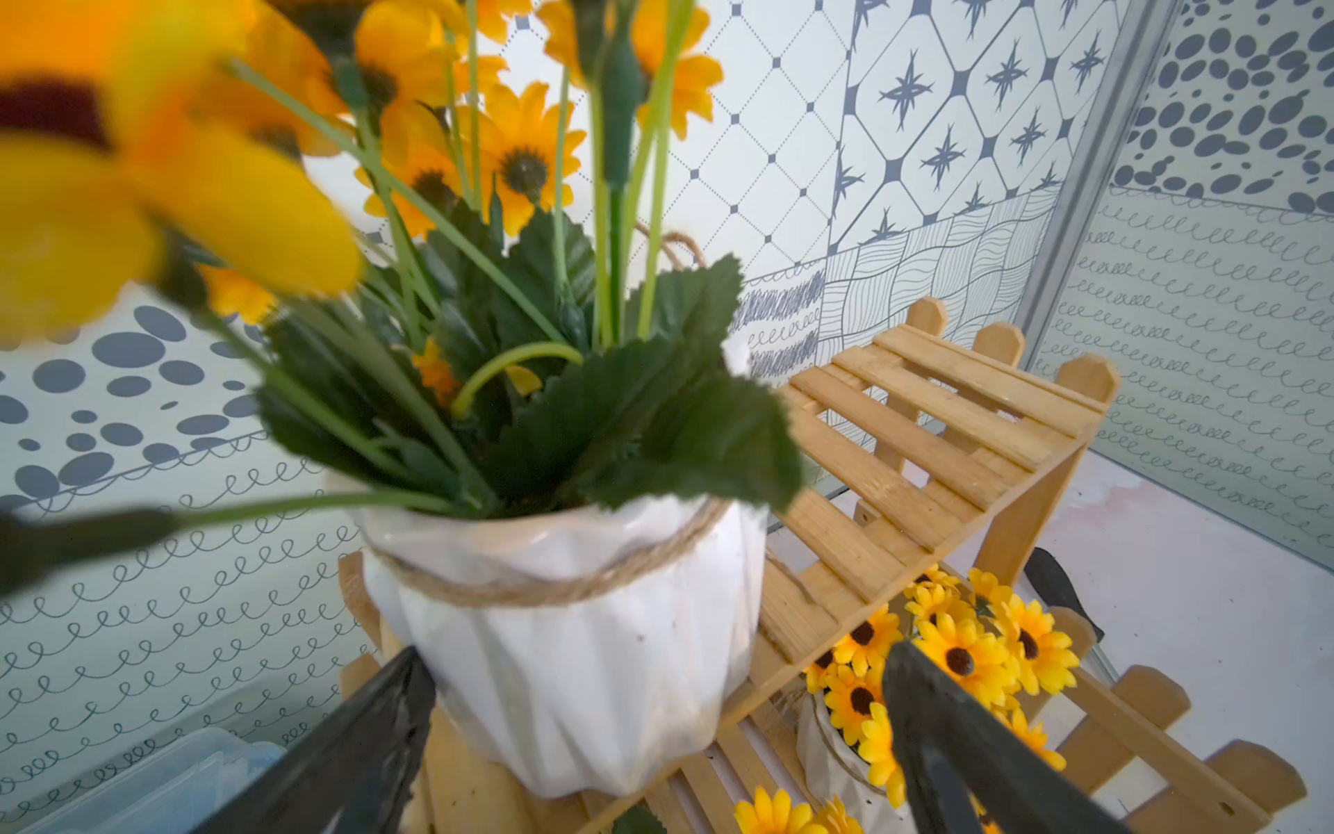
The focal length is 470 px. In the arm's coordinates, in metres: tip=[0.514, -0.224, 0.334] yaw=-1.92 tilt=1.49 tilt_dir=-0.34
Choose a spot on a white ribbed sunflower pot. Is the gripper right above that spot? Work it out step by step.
White ribbed sunflower pot: pixel (827, 745)
Going straight down, the gripper lands at: (668, 731)
Gap right in the picture ≈ 0.080 m
Gap up in the picture ≈ 0.084 m (measured parallel to the ground, though from here the point appears below the landing spot)
Picture right, in the arm's axes = (cos(yaw), sin(yaw)) = (cos(-1.92), sin(-1.92)) = (-0.342, -0.940)
Picture up, in the arm's axes = (-sin(yaw), cos(yaw)) = (0.940, -0.342)
Move = gap right × picture right + gap up × picture up = 0.080 × (-0.342, -0.940) + 0.084 × (0.940, -0.342) = (0.052, -0.104) m
New position = tip + move = (0.514, -0.224) + (0.052, -0.104) = (0.566, -0.328) m
Length of the move = √(0.052² + (-0.104)²) = 0.116 m
Lined up (within 0.02 m)? 0.116 ≥ 0.02, so no
